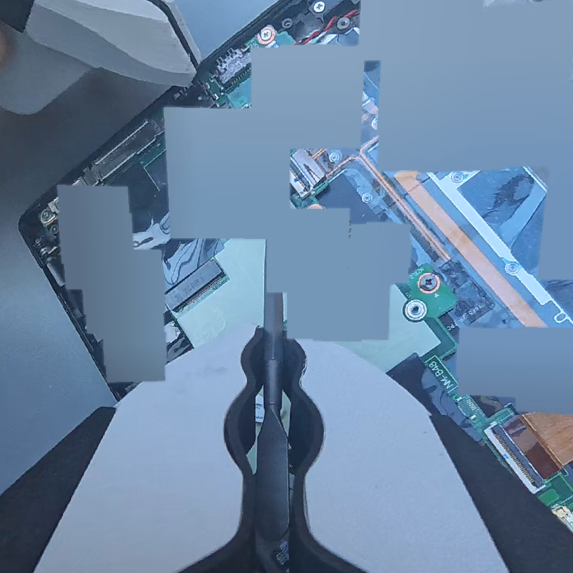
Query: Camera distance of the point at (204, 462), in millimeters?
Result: 80 mm
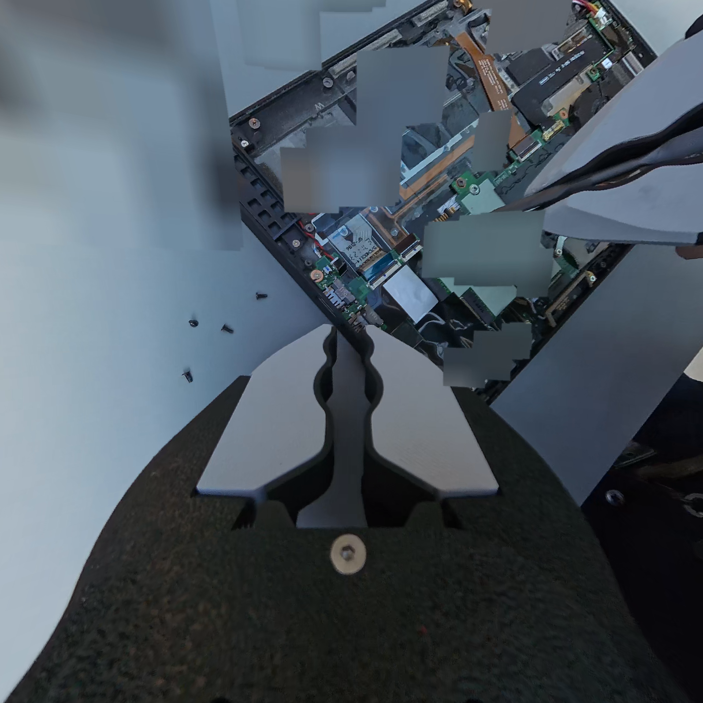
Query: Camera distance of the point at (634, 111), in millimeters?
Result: 100 mm
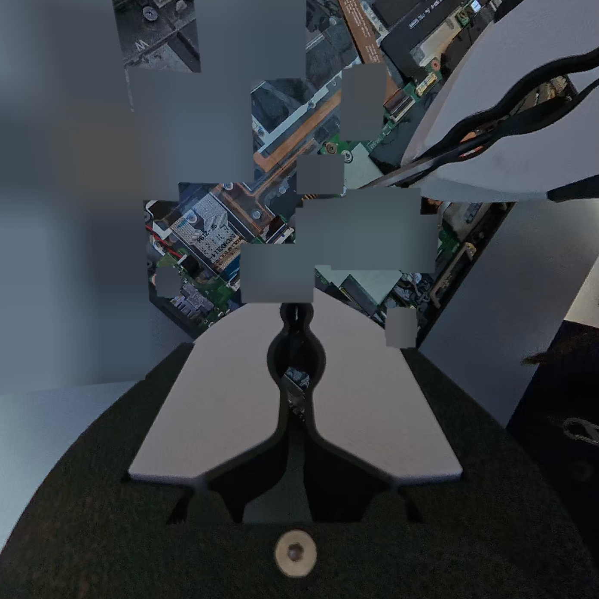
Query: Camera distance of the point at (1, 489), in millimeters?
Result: 124 mm
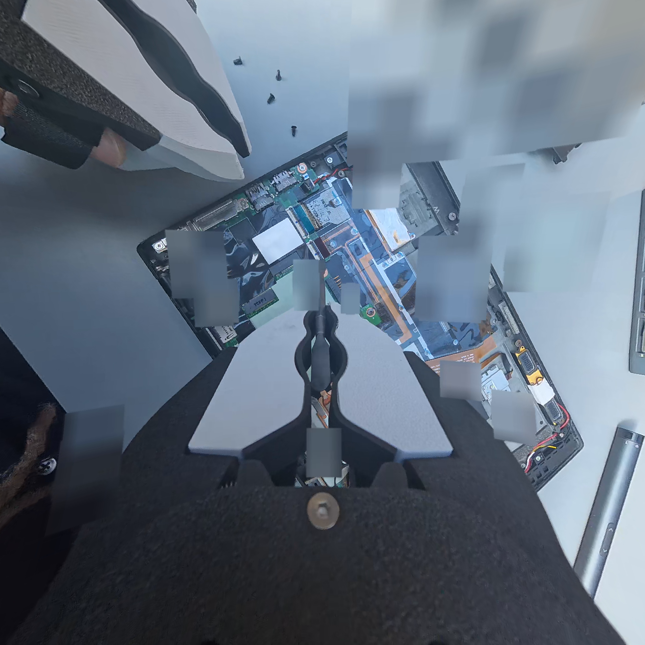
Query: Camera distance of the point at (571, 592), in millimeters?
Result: 44 mm
